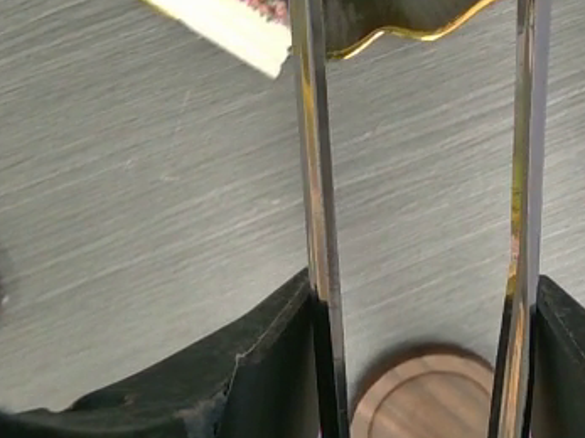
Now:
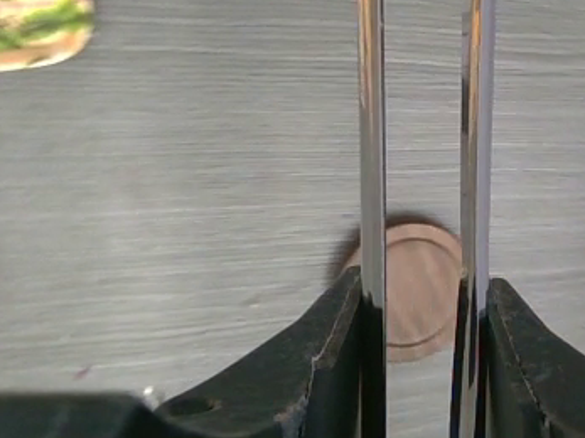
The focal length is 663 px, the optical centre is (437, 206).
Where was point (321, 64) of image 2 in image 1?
[242, 231]
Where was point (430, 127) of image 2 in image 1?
[395, 243]
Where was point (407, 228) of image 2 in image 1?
[402, 368]
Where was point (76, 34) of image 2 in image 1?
out of view
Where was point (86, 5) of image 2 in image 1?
out of view
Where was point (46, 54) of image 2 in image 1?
out of view
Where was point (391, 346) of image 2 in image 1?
out of view
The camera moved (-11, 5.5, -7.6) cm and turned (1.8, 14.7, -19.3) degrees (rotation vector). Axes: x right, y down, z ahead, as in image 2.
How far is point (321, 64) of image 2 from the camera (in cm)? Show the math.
Same point in image 1: (242, 231)
Lens distortion: small
With the camera's turn undone = (242, 231) rotated by (-1.8, -14.7, 19.3) degrees = (40, 151)
Parallax in x = 40 − 321 = -281 px
Pixels from centre = 40 − 437 = -397 px
Depth = (focal length × move right − pixels from centre × move ahead) / parallax = (663 × (-11) − (-397) × (-7.6)) / (-281) = (-7293 − 3017.2) / (-281) = -10310.2 / (-281) = 36.7 cm
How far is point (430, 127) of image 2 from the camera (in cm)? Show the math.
Same point in image 1: (395, 243)
Lens distortion: small
With the camera's turn undone = (395, 243) rotated by (-1.8, -14.7, 19.3) degrees = (206, 220)
Parallax in x = 206 − 430 = -224 px
Pixels from centre = 206 − 437 = -231 px
Depth = (focal length × move right − pixels from centre × move ahead) / parallax = (663 × (-11) − (-231) × (-7.6)) / (-224) = (-7293 − 1755.6) / (-224) = -9048.6 / (-224) = 40.4 cm
